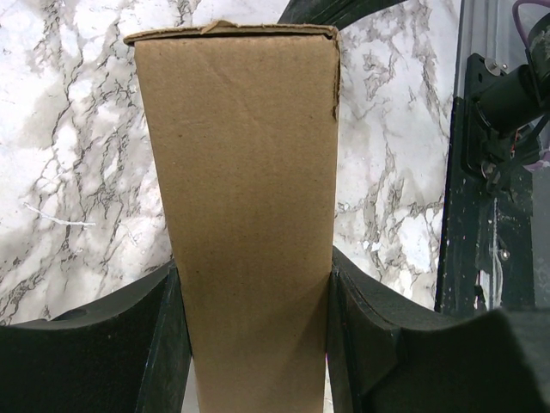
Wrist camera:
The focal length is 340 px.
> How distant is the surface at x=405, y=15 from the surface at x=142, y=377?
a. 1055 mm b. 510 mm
b
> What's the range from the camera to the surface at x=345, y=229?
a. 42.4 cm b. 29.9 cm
b
